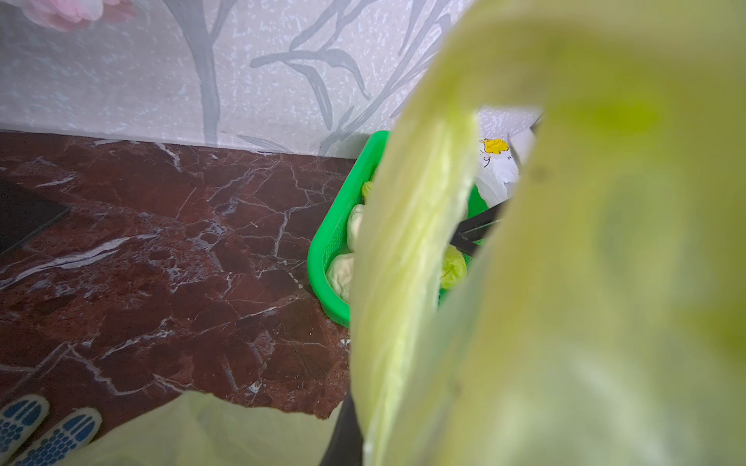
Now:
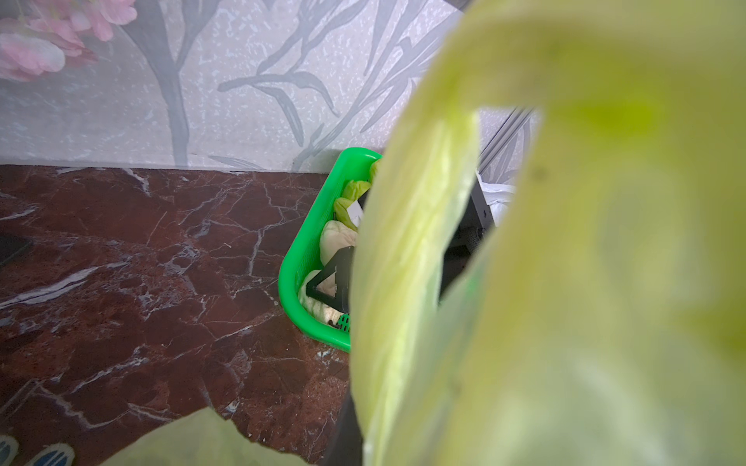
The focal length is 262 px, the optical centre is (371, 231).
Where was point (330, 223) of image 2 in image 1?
[358, 206]
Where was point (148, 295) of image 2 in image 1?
[176, 268]
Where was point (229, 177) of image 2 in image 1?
[257, 157]
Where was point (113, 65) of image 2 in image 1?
[150, 35]
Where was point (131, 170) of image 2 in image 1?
[163, 145]
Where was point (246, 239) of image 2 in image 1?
[273, 220]
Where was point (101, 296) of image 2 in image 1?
[131, 266]
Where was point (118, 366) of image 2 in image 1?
[145, 336]
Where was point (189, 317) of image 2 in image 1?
[215, 294]
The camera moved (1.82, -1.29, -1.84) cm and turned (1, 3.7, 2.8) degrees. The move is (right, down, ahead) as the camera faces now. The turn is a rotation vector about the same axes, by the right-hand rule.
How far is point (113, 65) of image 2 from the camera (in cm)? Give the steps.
In image 1: (150, 35)
Lens distortion: small, but non-square pixels can throw off triangulation
Estimated depth ≈ 33.9 cm
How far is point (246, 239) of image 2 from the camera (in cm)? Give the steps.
In image 1: (273, 220)
Lens distortion: small
With the camera's turn undone = (273, 220) rotated by (-1, -3.7, -2.8) degrees = (253, 230)
Disparity in y = 230 − 239 = -9 px, too small to triangulate
Estimated depth ≈ 41.2 cm
